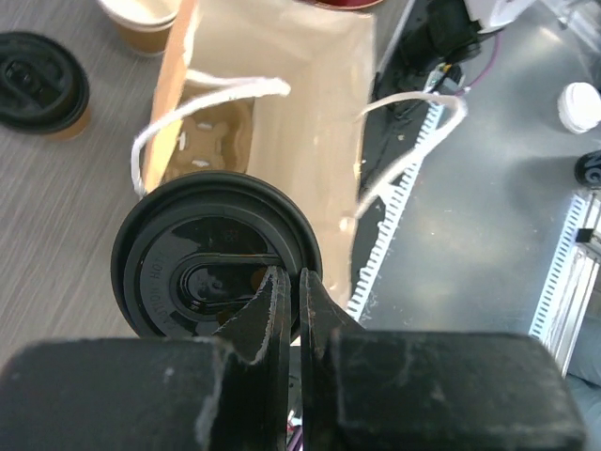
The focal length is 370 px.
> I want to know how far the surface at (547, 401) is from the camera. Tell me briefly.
The camera is 3.1 centimeters from the surface at (547, 401).
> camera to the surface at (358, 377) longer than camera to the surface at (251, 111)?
no
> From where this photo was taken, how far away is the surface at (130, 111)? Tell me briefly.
It's 43.4 centimeters away.
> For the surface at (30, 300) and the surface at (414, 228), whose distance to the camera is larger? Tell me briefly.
Probably the surface at (414, 228).
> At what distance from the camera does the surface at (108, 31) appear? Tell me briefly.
Estimated at 42.5 centimeters.
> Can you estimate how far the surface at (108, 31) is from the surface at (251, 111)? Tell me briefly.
About 18.7 centimeters.
